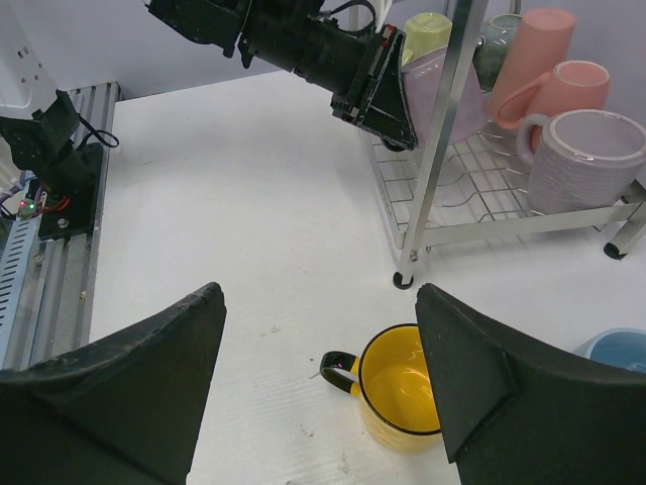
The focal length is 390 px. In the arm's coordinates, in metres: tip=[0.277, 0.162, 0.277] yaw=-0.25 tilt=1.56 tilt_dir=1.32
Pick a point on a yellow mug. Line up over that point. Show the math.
Yellow mug: pixel (394, 391)
Spot straight below the gripper: (337, 448)
Gap right in the image: about 0.057 m
Gap up in the image: about 0.049 m
Image right, in the arm's axes = (cos(yaw), sin(yaw)) = (cos(-0.25), sin(-0.25)) = (0.969, -0.247)
Image up, in the arm's axes = (-sin(yaw), cos(yaw)) = (0.247, 0.969)
Move = gap right * image right + gap up * image up = 0.057 * (0.969, -0.247) + 0.049 * (0.247, 0.969) = (0.067, 0.033) m
Goal = tip + move = (0.277, 0.162) + (0.067, 0.033) = (0.344, 0.195) m
Distance to move = sqrt(0.067^2 + 0.033^2) = 0.075 m
Lined up before moving (within 0.02 m)? 0.075 >= 0.02, so no
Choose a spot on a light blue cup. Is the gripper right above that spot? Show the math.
Light blue cup: pixel (620, 348)
Spot straight below the gripper: (337, 448)
Gap right in the image: about 0.243 m
Gap up in the image: about 0.061 m
Image right, in the arm's axes = (cos(yaw), sin(yaw)) = (cos(-0.25), sin(-0.25)) = (0.969, -0.247)
Image up, in the arm's axes = (-sin(yaw), cos(yaw)) = (0.247, 0.969)
Move = gap right * image right + gap up * image up = 0.243 * (0.969, -0.247) + 0.061 * (0.247, 0.969) = (0.251, -0.001) m
Goal = tip + move = (0.277, 0.162) + (0.251, -0.001) = (0.528, 0.161) m
Distance to move = sqrt(0.251^2 + (-0.001)^2) = 0.251 m
Lined up (within 0.02 m)? 0.251 >= 0.02, so no
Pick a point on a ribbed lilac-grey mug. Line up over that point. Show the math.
Ribbed lilac-grey mug: pixel (590, 154)
Spot straight below the gripper: (337, 448)
Gap right in the image: about 0.257 m
Gap up in the image: about 0.231 m
Image right, in the arm's axes = (cos(yaw), sin(yaw)) = (cos(-0.25), sin(-0.25)) = (0.969, -0.247)
Image up, in the arm's axes = (-sin(yaw), cos(yaw)) = (0.247, 0.969)
Move = gap right * image right + gap up * image up = 0.257 * (0.969, -0.247) + 0.231 * (0.247, 0.969) = (0.306, 0.160) m
Goal = tip + move = (0.277, 0.162) + (0.306, 0.160) = (0.583, 0.322) m
Distance to move = sqrt(0.306^2 + 0.160^2) = 0.345 m
Lined up before moving (within 0.02 m)? 0.345 >= 0.02, so no
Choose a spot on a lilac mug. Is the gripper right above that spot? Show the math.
Lilac mug: pixel (420, 75)
Spot straight below the gripper: (337, 448)
Gap right in the image: about 0.094 m
Gap up in the image: about 0.300 m
Image right, in the arm's axes = (cos(yaw), sin(yaw)) = (cos(-0.25), sin(-0.25)) = (0.969, -0.247)
Image up, in the arm's axes = (-sin(yaw), cos(yaw)) = (0.247, 0.969)
Move = gap right * image right + gap up * image up = 0.094 * (0.969, -0.247) + 0.300 * (0.247, 0.969) = (0.165, 0.267) m
Goal = tip + move = (0.277, 0.162) + (0.165, 0.267) = (0.442, 0.429) m
Distance to move = sqrt(0.165^2 + 0.267^2) = 0.314 m
Lined up (within 0.02 m)? 0.314 >= 0.02, so no
